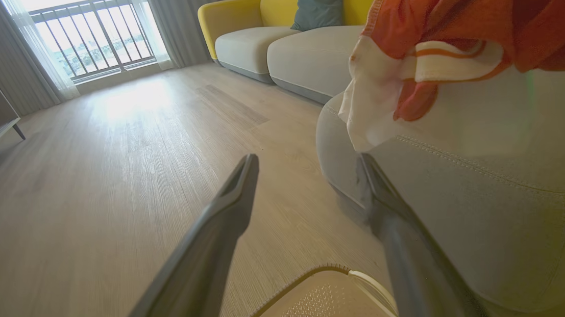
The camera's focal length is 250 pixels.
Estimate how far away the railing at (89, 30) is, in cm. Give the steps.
Physical span ≈ 81.6 cm
Opposite edges: (83, 1), (100, 74)
Span in pixels = √((100 - 83)² + (74 - 1)²) = 75 px
Depth = focal length · physical span / span in pixels = 250 · 81.6 / 75 = 272.0 cm
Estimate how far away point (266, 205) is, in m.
0.845
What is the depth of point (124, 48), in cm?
303.6
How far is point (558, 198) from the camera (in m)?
0.307
